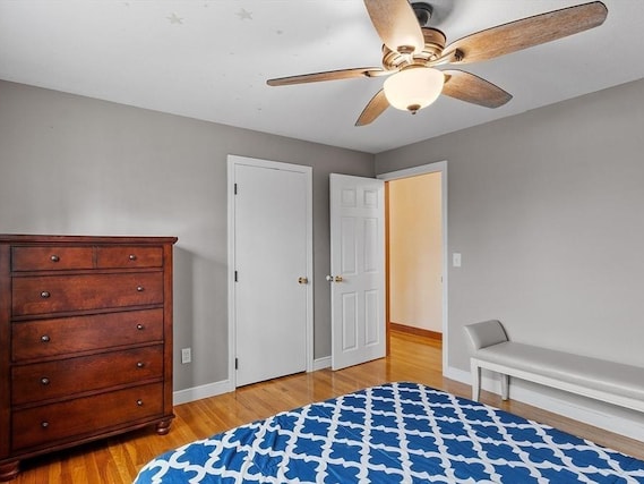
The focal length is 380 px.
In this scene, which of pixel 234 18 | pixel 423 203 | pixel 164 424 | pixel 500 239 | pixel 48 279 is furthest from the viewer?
pixel 423 203

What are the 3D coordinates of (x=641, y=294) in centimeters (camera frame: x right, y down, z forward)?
(210, 34, 262)

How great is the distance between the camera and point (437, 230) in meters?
5.41

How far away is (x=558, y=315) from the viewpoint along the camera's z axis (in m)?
3.02

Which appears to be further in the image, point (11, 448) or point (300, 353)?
point (300, 353)

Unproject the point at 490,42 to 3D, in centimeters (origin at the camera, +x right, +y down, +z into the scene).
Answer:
(67, -79, 156)

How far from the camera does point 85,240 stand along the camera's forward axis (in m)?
2.27

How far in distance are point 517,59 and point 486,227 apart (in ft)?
5.08

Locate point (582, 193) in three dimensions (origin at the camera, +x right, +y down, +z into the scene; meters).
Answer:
(1.91, -0.36, 2.91)

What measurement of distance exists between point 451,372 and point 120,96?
3681 millimetres

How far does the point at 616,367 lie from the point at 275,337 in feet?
8.53

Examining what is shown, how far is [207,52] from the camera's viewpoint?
2.13m

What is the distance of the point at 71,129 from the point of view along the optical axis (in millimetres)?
2651

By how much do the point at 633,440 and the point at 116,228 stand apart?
381cm

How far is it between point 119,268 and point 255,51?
61.3 inches

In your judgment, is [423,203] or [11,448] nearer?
[11,448]

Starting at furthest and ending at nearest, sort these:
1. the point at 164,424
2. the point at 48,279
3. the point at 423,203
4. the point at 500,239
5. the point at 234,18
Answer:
the point at 423,203 → the point at 500,239 → the point at 164,424 → the point at 48,279 → the point at 234,18

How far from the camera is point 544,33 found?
1.46 m

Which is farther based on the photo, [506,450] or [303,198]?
[303,198]

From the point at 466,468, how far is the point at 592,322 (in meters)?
2.12

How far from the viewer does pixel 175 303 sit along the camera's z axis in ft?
10.1

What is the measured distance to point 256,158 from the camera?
3.56m

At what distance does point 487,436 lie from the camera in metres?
1.53
